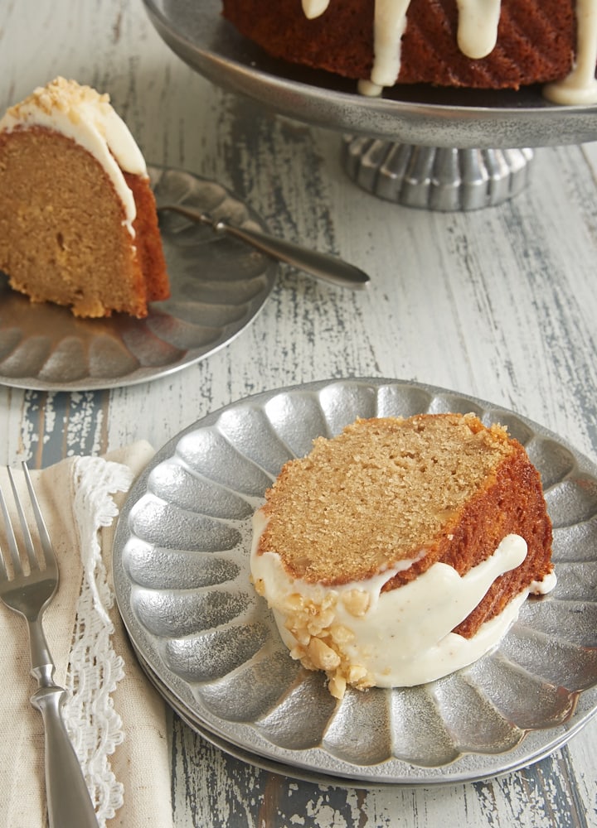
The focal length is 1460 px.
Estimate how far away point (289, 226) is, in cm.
82.6
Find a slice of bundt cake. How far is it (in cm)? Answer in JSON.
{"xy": [400, 548], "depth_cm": 52.3}
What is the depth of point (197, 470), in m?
0.607
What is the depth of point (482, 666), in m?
0.535
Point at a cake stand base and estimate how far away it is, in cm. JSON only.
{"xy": [435, 173], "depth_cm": 82.6}
